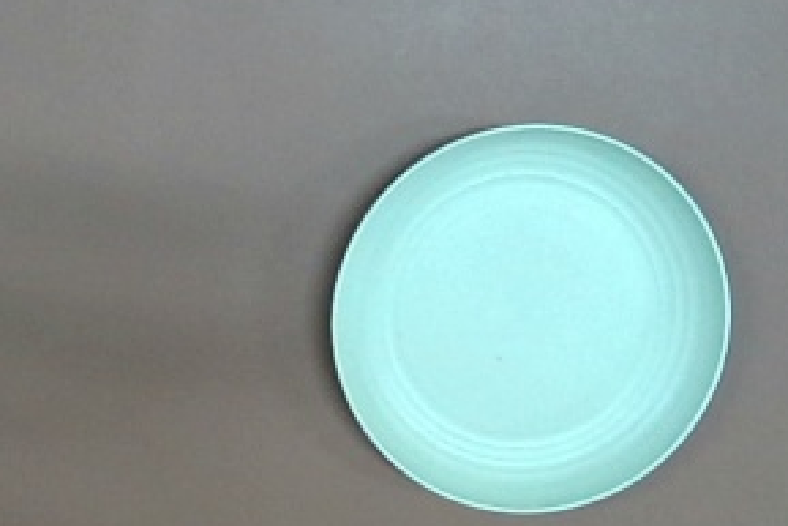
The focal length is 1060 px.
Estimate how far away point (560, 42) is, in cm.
59.0
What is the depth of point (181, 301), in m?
0.61
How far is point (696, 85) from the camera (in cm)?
59.3
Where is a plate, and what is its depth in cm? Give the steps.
Location: (533, 287)
Edge pixels: (331, 318), (729, 318)
Apparent size = 729 - 331 = 398 px
Real size ~ 22.6 cm
Distance from the camera = focal length * real size / apparent size = 1060 * 22.6 / 398 = 60.2 cm
